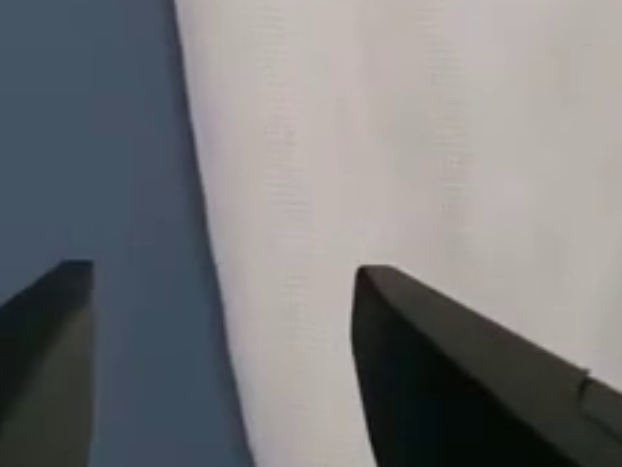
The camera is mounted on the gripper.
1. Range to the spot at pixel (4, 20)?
18.1 cm
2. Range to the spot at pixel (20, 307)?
8.6 cm
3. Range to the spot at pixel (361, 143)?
19.4 cm
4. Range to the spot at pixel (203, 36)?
18.9 cm
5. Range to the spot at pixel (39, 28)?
18.2 cm
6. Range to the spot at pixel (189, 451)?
18.6 cm
